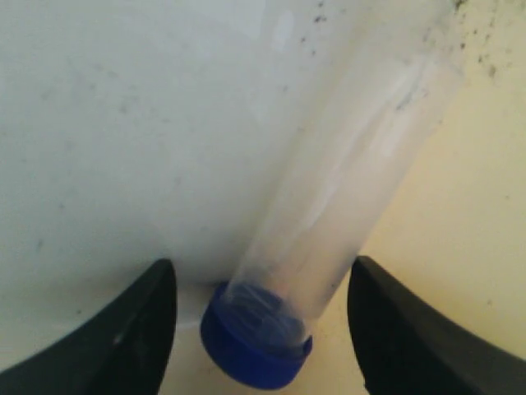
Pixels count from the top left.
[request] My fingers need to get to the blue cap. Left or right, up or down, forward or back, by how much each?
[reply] 0.2cm left; 0.7cm down; 1.7cm back
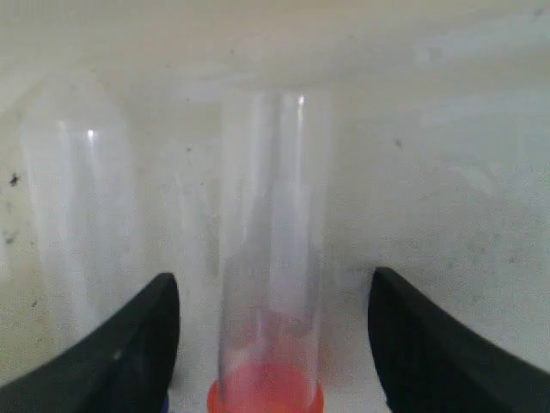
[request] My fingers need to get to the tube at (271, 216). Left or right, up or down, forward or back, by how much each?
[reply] 0.0cm left; 2.2cm up; 1.0cm forward
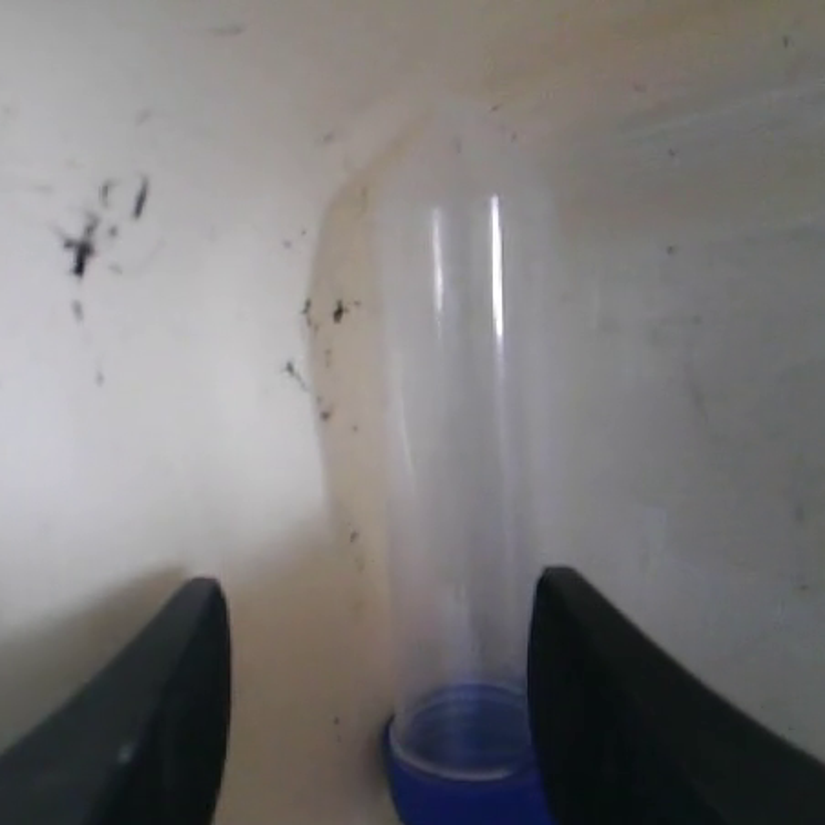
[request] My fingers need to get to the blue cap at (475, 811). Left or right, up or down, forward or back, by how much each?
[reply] 1.6cm right; 3.7cm down; 0.8cm forward
